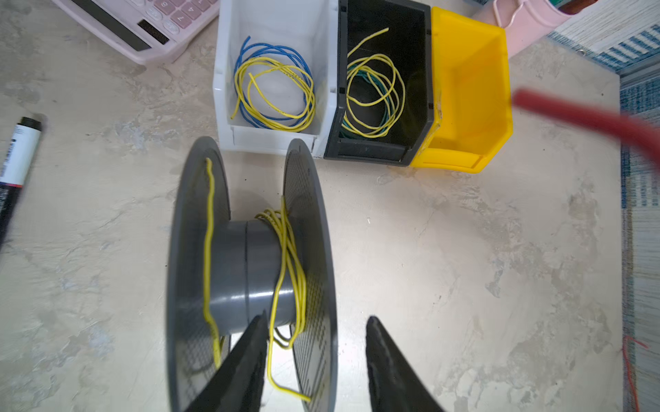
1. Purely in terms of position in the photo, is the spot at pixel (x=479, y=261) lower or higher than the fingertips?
higher
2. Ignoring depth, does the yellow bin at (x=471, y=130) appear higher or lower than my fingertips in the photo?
higher
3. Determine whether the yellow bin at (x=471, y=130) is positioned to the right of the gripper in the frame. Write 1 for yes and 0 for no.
1
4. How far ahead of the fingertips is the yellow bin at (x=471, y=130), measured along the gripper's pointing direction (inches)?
approx. 11.6 in
